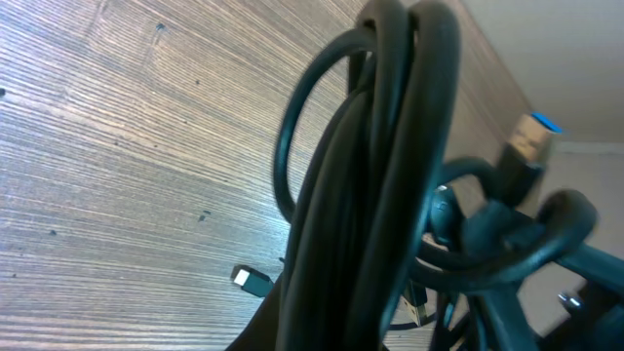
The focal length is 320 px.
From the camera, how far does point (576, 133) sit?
742 mm

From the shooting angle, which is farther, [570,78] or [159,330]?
[570,78]

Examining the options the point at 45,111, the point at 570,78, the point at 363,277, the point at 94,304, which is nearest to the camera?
the point at 363,277

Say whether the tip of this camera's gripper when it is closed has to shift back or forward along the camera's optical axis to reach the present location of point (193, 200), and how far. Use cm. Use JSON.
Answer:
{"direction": "forward", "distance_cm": 16.8}

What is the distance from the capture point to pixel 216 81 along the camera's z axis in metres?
0.27

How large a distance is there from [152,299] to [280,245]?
122 mm

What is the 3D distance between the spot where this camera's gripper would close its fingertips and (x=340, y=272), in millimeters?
43

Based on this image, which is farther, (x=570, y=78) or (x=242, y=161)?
(x=570, y=78)

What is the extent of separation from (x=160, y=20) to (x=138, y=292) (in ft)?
0.68

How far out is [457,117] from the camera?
51.7 cm

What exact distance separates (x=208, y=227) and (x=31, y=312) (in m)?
0.12

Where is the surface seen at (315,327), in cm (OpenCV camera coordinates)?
(0.0, 2.6, 5.4)

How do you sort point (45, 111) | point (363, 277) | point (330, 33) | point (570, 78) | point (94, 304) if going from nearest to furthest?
point (363, 277) → point (45, 111) → point (94, 304) → point (330, 33) → point (570, 78)

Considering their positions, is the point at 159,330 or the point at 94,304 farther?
the point at 159,330

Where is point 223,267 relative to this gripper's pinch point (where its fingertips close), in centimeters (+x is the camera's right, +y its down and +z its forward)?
(-8.0, 4.9, 19.1)

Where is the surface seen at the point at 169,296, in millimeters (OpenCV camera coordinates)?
(-118, 99, 258)

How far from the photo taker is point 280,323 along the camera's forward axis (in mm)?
60

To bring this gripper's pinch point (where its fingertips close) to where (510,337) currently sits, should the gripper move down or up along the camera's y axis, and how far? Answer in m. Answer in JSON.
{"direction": "down", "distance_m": 0.024}

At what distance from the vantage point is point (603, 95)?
59.3 cm

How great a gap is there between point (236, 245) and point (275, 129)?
0.378 ft

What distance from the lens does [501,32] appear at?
529 mm

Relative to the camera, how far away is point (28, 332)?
8.07 inches

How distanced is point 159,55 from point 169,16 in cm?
3.1

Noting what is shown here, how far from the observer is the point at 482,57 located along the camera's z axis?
54.7cm

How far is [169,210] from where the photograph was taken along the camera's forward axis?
25.2 centimetres

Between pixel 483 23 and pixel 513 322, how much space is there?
55.5 centimetres

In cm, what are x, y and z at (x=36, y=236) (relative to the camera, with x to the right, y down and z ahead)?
(-17.9, 3.9, 20.2)
